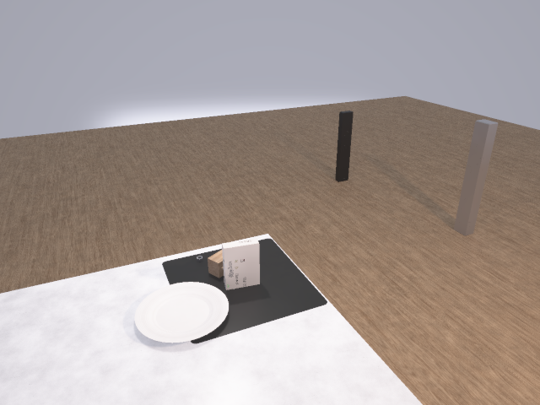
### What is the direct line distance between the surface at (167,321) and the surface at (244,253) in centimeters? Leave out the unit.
22.7

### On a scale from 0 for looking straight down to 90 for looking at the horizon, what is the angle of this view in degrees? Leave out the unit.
65

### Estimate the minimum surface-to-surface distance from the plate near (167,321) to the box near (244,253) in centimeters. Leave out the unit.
2.2

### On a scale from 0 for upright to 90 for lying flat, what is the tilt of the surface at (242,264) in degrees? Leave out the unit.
0

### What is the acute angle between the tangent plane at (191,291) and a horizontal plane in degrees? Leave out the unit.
16

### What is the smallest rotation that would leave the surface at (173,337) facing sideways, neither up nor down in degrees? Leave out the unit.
76

